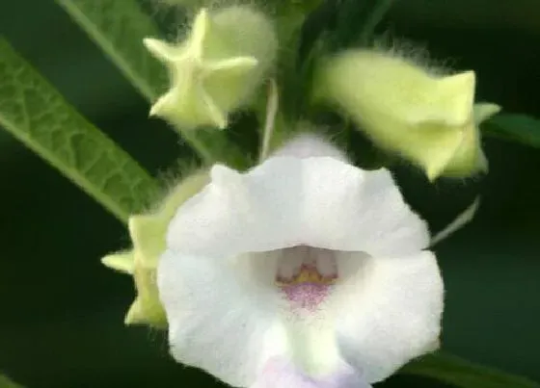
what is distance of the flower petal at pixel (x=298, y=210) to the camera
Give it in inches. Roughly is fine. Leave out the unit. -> 5
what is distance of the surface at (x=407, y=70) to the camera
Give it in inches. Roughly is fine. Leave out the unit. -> 6
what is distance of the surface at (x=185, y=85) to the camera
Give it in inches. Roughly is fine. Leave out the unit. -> 5
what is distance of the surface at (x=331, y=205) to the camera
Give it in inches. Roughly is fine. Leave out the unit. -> 5
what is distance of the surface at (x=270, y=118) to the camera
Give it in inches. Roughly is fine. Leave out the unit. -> 6
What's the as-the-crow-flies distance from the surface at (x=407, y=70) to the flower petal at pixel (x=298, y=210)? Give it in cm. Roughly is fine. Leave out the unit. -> 2
